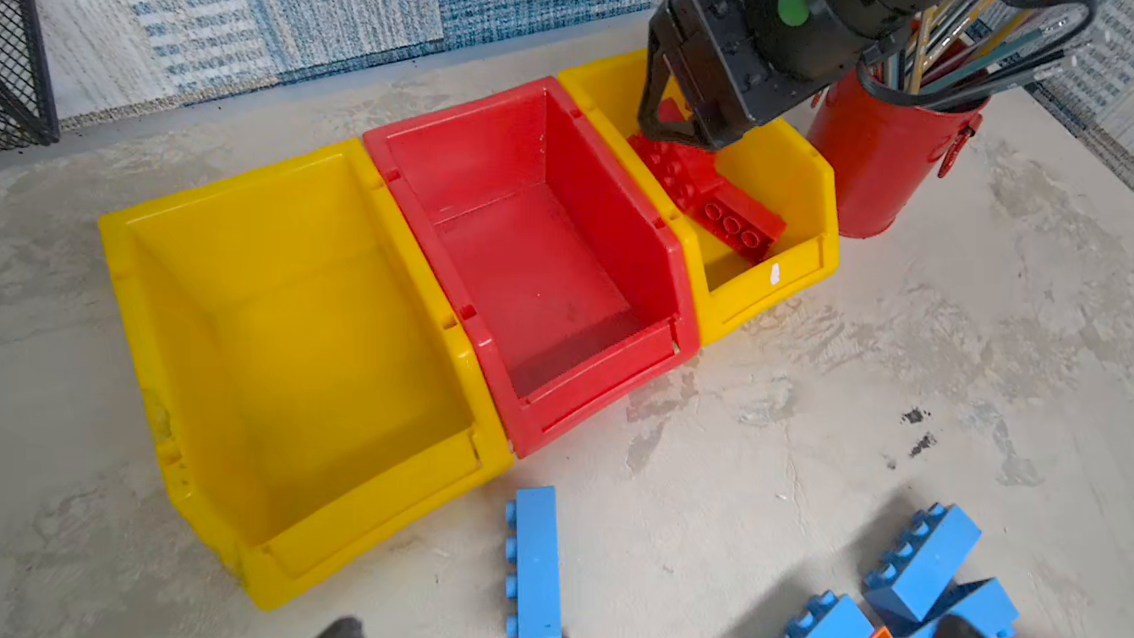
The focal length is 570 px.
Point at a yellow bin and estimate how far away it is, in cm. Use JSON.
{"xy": [308, 369], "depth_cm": 32.2}
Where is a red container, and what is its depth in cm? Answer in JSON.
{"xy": [550, 250], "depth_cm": 38.6}
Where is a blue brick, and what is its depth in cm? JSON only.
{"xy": [826, 634], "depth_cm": 27.2}
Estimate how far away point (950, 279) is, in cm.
43.9
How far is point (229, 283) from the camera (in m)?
0.32
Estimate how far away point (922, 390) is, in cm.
38.6
